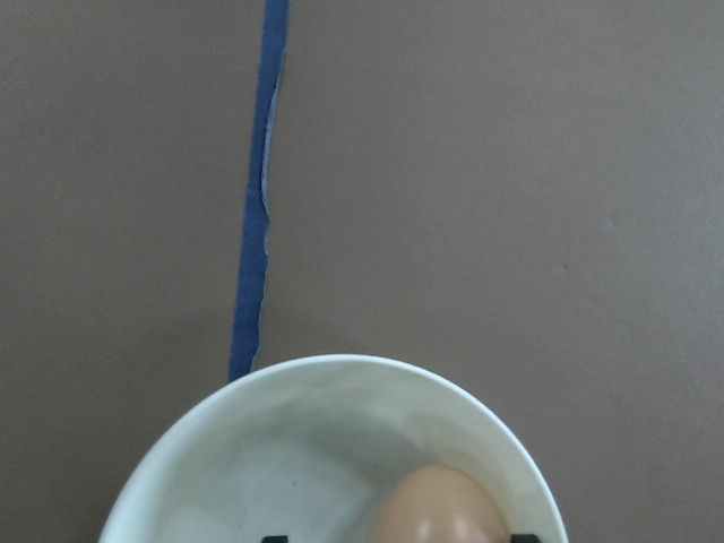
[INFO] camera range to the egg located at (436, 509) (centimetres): 16.3
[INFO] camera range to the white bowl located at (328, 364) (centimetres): 14.9
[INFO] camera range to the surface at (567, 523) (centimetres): 18.6
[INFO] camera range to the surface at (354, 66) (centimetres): 21.0
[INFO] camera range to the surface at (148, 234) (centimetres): 18.7
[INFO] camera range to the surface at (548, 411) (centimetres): 19.3
